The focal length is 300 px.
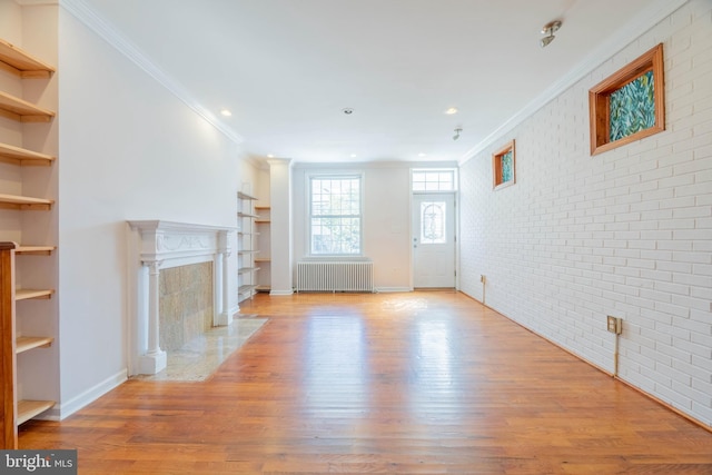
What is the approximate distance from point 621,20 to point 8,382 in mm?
4470

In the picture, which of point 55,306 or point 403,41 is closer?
point 55,306

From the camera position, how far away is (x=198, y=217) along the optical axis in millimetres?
3518

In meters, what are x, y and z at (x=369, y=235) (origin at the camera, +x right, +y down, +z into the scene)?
(0.30, -0.05, 6.36)

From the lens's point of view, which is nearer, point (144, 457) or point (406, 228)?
point (144, 457)

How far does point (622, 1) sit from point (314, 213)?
531 centimetres

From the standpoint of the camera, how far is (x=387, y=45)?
2404 millimetres

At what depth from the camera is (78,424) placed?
1861mm

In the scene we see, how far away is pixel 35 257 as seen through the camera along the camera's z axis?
1.89 m

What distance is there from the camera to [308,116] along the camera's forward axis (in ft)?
12.5

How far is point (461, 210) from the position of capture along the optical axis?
6219 millimetres

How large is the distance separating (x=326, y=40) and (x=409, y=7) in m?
0.69

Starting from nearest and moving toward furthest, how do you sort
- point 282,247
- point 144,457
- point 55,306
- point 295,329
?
point 144,457 < point 55,306 < point 295,329 < point 282,247

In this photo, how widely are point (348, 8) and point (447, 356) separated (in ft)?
9.89

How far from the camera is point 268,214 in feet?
20.6

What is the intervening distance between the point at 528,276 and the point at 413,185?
11.1 feet

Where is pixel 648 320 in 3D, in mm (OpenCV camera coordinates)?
(2109, 603, 2143)

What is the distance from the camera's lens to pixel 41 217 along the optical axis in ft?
6.17

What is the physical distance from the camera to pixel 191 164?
11.1ft

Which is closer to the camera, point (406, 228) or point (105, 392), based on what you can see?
point (105, 392)

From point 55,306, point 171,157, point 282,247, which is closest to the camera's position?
point 55,306

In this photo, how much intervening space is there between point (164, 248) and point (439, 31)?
2.93m

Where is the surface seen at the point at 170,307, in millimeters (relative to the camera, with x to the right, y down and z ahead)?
(-1878, 711, 3008)
